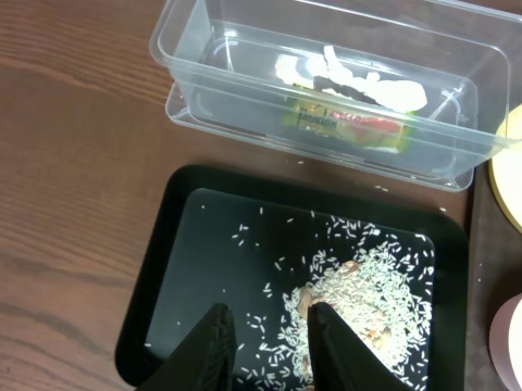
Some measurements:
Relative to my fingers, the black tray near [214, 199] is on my left.
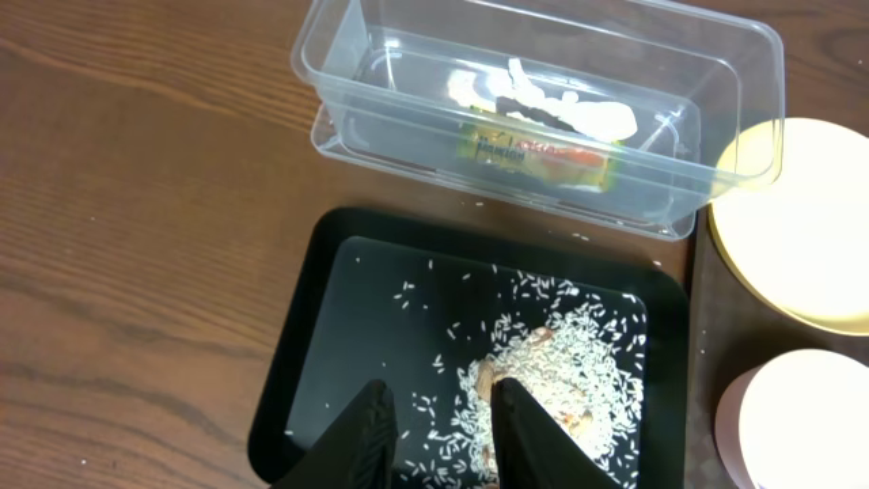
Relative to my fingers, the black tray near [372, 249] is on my left.
